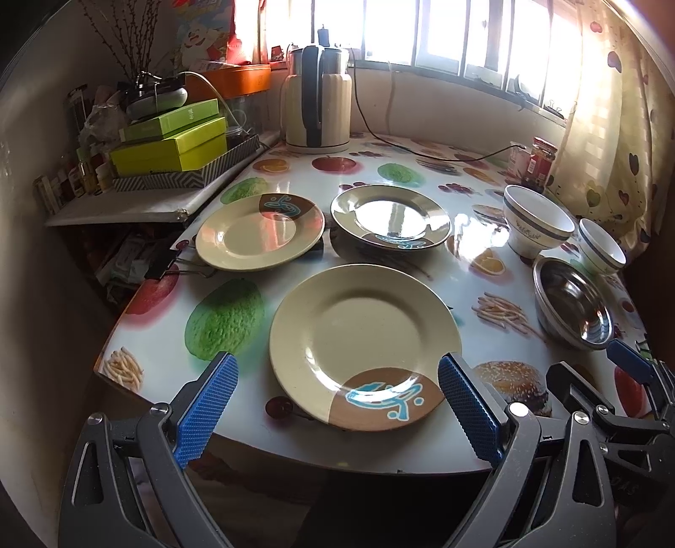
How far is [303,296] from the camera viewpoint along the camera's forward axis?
8.53 inches

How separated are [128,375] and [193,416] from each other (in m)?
0.17

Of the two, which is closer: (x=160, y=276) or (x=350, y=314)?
(x=350, y=314)

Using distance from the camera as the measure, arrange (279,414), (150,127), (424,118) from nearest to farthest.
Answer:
(279,414)
(150,127)
(424,118)

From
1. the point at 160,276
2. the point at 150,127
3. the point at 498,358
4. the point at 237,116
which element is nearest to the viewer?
the point at 498,358

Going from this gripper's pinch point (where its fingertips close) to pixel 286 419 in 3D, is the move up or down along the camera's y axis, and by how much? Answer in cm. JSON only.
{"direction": "down", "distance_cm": 5.8}

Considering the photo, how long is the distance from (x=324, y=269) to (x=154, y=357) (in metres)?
0.18

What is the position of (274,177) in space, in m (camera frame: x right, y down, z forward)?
(-0.103, -0.178, 0.405)

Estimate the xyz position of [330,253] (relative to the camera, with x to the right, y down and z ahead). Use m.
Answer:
(-0.005, -0.031, 0.273)

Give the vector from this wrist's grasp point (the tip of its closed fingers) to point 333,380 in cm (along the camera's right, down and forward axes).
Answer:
(-0.1, 3.4, 4.4)

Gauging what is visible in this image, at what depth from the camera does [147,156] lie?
0.37 meters

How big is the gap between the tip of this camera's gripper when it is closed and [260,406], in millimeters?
80

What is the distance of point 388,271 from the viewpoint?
235 mm

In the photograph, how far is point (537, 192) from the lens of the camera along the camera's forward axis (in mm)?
454

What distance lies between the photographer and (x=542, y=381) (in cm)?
16.6

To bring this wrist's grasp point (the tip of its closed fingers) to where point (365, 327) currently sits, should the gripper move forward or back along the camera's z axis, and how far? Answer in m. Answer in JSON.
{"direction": "forward", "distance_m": 0.076}

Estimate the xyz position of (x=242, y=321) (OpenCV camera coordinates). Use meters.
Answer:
(-0.080, 0.033, 0.211)

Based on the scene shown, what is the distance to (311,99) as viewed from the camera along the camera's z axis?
1.191 ft

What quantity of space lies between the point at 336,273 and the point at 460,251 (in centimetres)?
15.9

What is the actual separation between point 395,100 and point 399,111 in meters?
0.04

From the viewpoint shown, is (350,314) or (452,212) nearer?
(350,314)

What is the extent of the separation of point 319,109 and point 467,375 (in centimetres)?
50.8

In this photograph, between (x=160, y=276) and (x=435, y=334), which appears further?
(x=160, y=276)

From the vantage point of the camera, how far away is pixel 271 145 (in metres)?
0.61

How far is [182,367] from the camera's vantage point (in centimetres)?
17.6

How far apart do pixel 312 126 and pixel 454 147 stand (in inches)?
17.83

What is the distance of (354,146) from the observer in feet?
1.77
